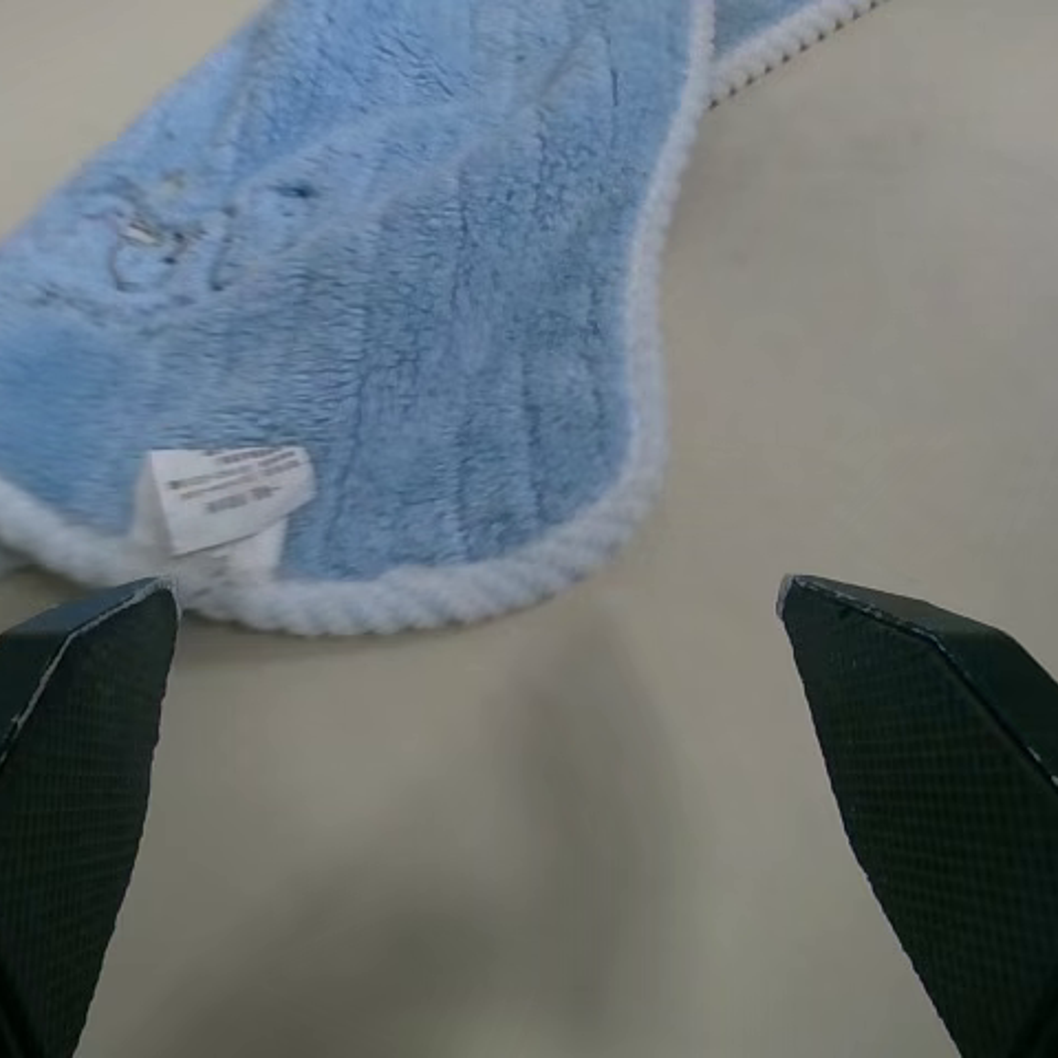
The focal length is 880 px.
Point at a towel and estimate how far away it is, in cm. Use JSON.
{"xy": [314, 358], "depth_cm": 15.5}
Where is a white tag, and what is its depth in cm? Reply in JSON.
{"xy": [219, 497], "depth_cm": 13.5}
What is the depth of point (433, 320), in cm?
15.9
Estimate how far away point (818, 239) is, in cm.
18.0
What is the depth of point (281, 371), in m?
0.153
